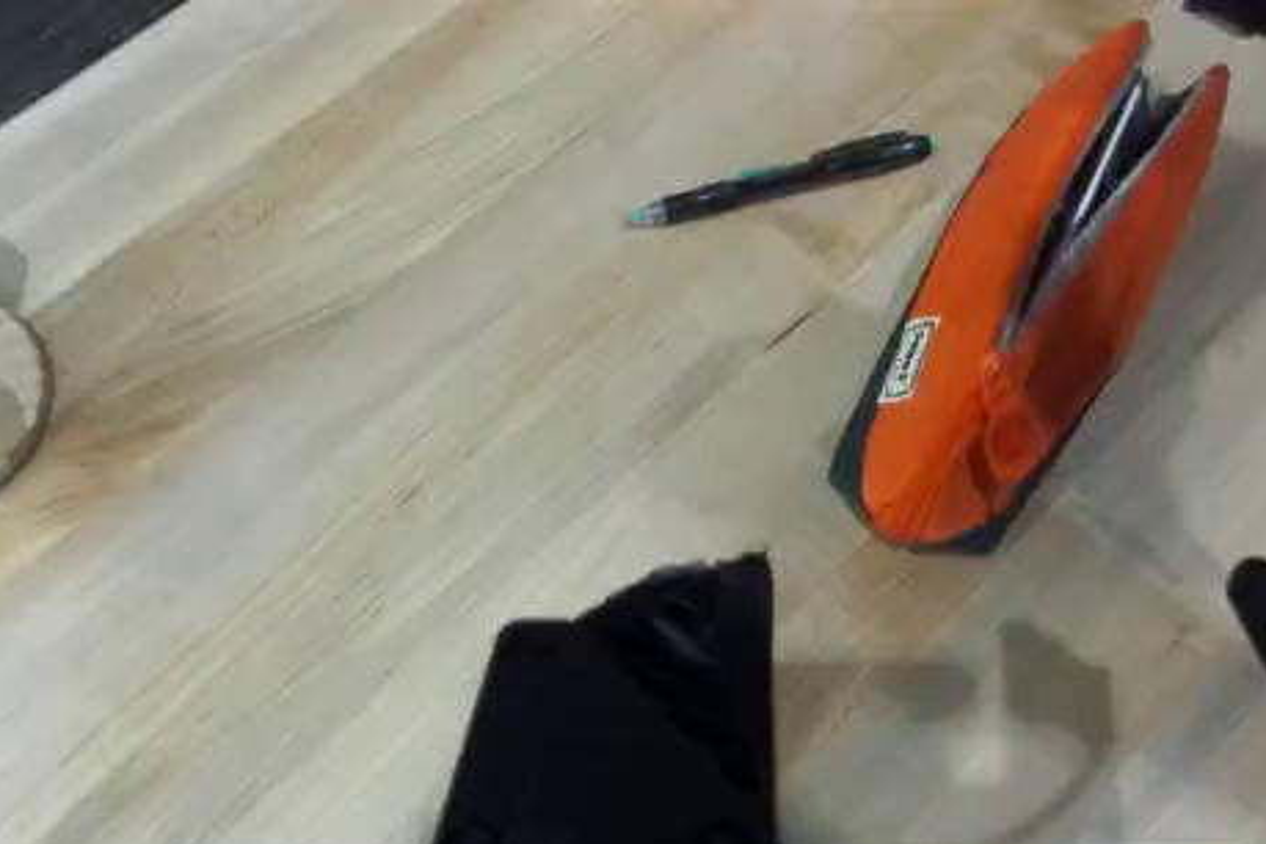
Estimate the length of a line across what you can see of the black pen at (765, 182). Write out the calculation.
Actual size ~ 14.2 cm
Opposite edges: (630, 216), (930, 141)
Size in pixels = sqrt((930 - 630)**2 + (216 - 141)**2) = 309 px
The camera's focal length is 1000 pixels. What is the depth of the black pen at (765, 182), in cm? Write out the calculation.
Depth = focal length * actual size / size in pixels = 1000 * 14.2 / 309 = 46.0 cm
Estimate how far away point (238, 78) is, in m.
0.465
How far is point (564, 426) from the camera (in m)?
0.429
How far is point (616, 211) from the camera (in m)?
0.456
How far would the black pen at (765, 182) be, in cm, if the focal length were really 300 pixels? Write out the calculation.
Depth = focal length * actual size / size in pixels = 300 * 14.2 / 309 = 13.8 cm
